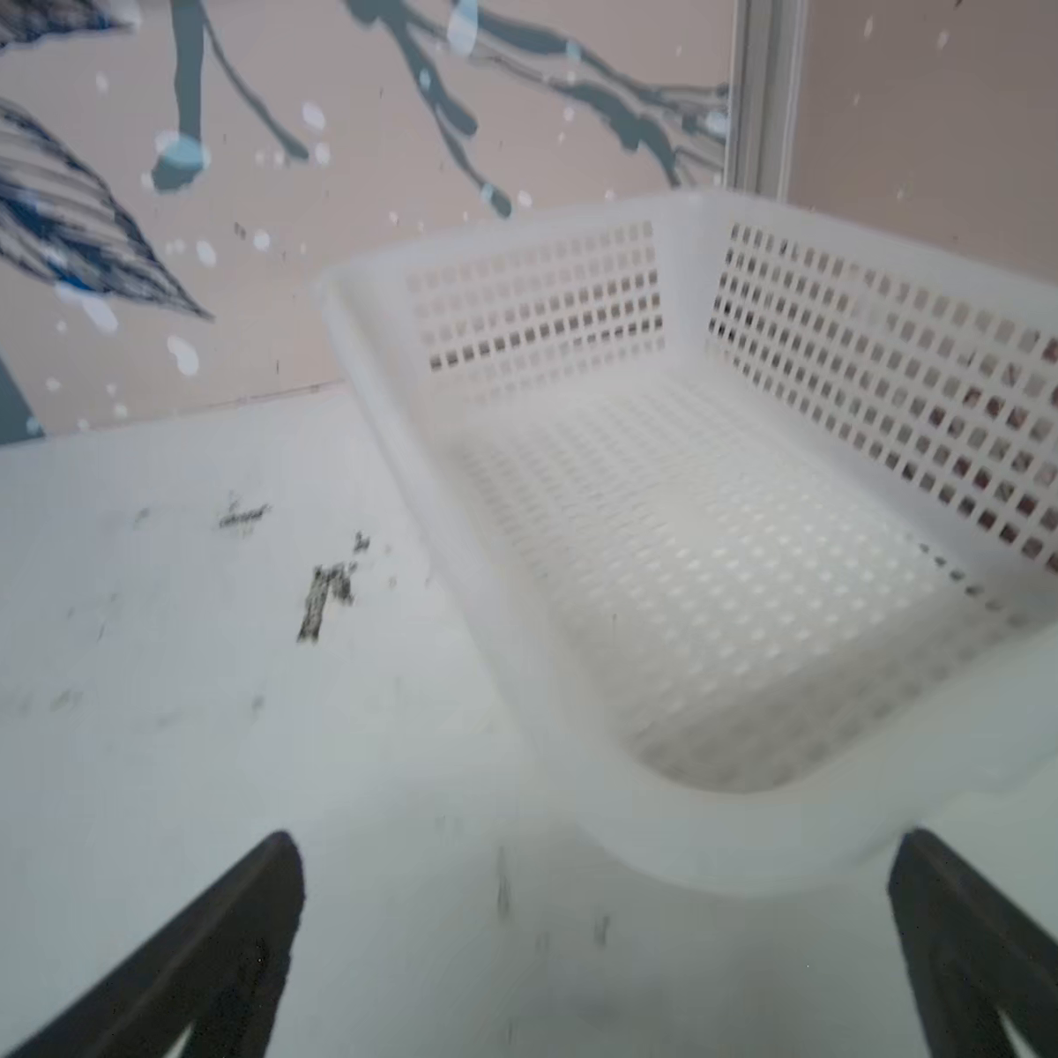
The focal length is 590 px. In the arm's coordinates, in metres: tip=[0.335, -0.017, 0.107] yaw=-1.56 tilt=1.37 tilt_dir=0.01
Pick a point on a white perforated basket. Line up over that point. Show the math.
White perforated basket: at (836, 501)
Going straight down, the gripper lands at: (605, 1042)
Offset right in the picture ≈ 0.124 m
Offset up in the picture ≈ 0.204 m
Picture right, in the arm's axes = (cos(yaw), sin(yaw)) = (cos(-1.56), sin(-1.56)) = (0.011, -1.000)
Picture up, in the arm's axes = (-sin(yaw), cos(yaw)) = (1.000, 0.011)
Move = offset right × picture right + offset up × picture up = 0.124 × (0.011, -1.000) + 0.204 × (1.000, 0.011) = (0.205, -0.122) m
Target = tip + move = (0.335, -0.017) + (0.205, -0.122) = (0.540, -0.139) m
Distance to move = √(0.205² + (-0.122)²) = 0.239 m
Lined up to begin with (within 0.02 m)? 0.239 ≥ 0.02, so no
